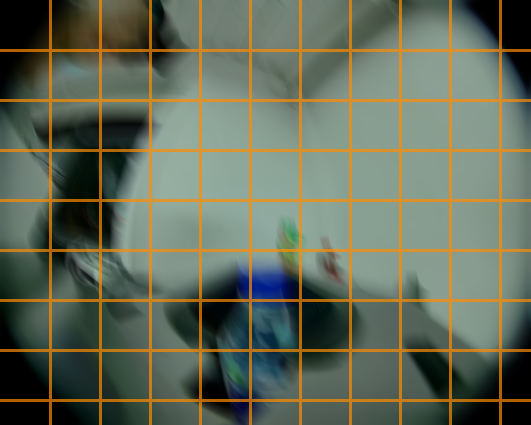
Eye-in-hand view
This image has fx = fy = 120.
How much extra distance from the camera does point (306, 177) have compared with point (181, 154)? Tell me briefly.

Point (306, 177) sits 331mm further back.

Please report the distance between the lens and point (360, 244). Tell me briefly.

Close to 542mm.

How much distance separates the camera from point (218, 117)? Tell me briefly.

It's roughly 672mm from the lens.

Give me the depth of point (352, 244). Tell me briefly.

I'd estimate 580mm.

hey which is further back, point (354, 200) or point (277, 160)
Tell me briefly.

Point (277, 160), by depth.

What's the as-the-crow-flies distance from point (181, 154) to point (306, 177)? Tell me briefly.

roughly 792mm

